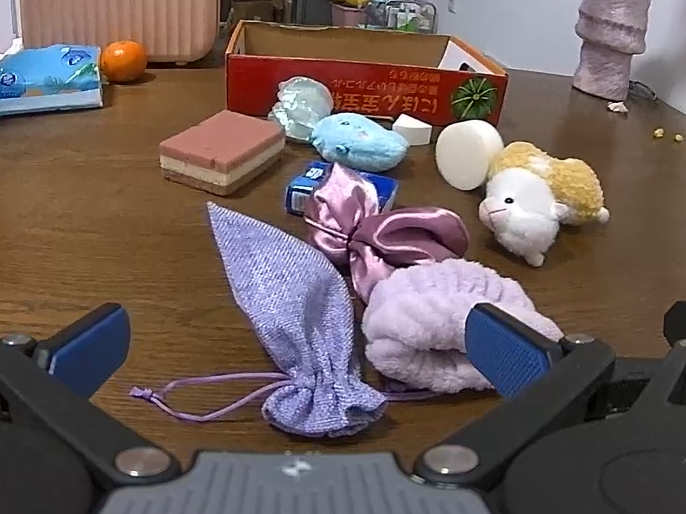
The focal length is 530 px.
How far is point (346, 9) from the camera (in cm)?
290.0
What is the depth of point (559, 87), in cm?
86.2
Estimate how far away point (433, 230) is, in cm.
30.2
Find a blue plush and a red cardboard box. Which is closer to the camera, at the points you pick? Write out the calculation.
Blue plush: at (354, 141), depth ≈ 46.5 cm
Red cardboard box: at (436, 80), depth ≈ 58.2 cm
Compare the depths: 46.5 < 58.2
Closer to the camera: blue plush
